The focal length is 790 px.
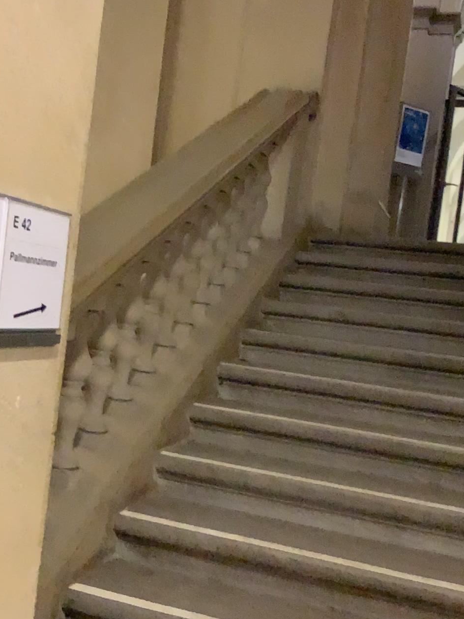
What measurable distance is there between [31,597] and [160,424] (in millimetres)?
1610

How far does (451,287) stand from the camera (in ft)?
14.1

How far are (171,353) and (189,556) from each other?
40.1 inches

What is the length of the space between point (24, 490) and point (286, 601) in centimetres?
128

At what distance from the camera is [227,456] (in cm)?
305

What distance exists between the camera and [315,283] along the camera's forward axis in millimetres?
4516

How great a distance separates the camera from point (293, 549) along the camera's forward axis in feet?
8.30

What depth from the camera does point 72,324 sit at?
8.48 ft

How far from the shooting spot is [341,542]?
8.58ft

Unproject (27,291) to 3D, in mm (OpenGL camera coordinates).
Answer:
(-344, 31, -1325)

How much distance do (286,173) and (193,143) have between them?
4.16 feet

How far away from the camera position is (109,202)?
2.97m

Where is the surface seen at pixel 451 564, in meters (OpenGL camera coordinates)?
(0.70, -0.81, -2.51)

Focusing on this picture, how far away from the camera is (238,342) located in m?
3.91

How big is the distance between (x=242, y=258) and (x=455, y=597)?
224cm

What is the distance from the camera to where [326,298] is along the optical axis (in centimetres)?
431

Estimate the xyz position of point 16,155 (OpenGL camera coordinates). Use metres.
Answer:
(-0.34, 0.25, -1.26)
